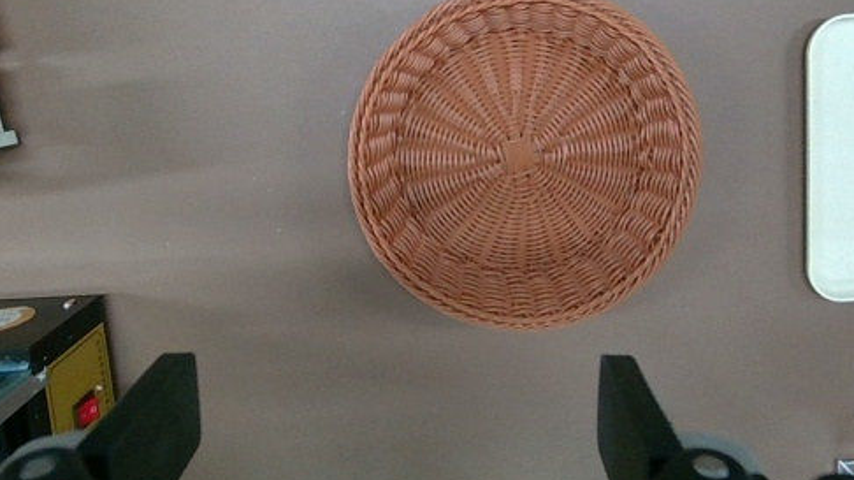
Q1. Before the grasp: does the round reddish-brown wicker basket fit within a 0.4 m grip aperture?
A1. yep

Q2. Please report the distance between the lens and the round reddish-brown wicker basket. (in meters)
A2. 0.61

